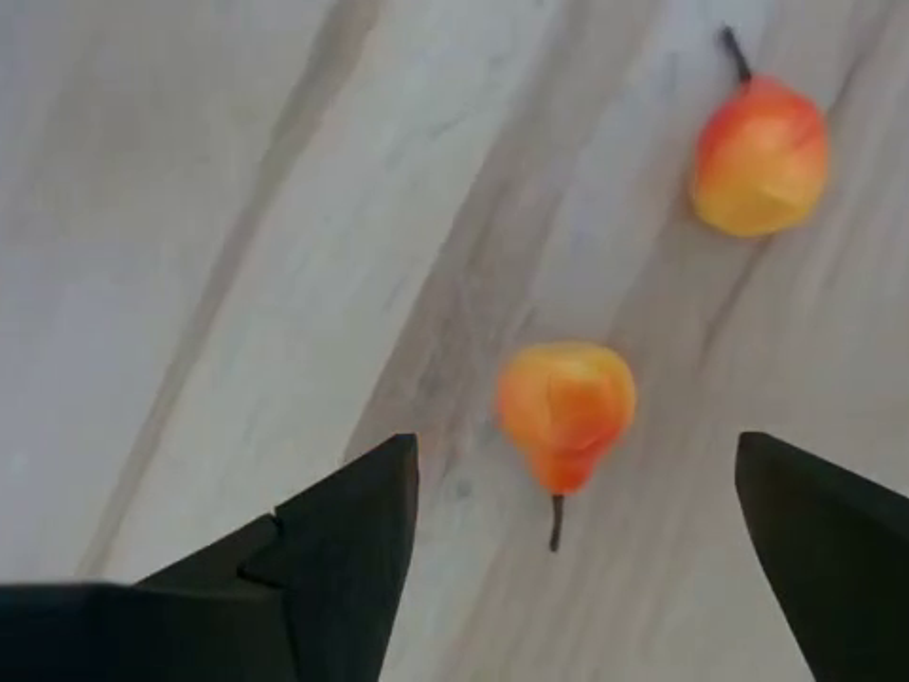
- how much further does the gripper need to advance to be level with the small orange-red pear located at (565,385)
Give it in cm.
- Projected onto the approach axis, the distance from the fingertips to the small orange-red pear located at (565,385) comes to 2.1 cm.
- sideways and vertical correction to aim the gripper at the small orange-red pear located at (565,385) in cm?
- For the TCP to aim directly at the small orange-red pear located at (565,385), the required in-plane correction is 0.0 cm to the left and 0.4 cm up.
